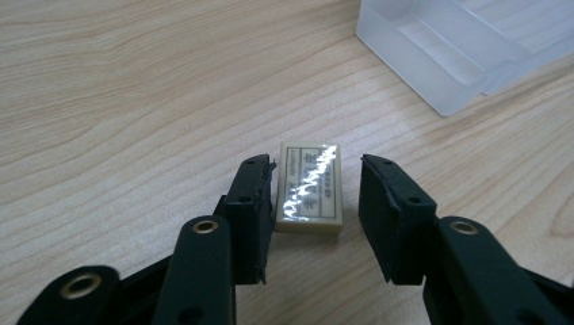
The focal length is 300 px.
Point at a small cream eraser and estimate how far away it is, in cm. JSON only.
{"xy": [309, 202], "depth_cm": 9.5}
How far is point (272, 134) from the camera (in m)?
0.129
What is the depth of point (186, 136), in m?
0.127
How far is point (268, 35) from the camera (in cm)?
16.1
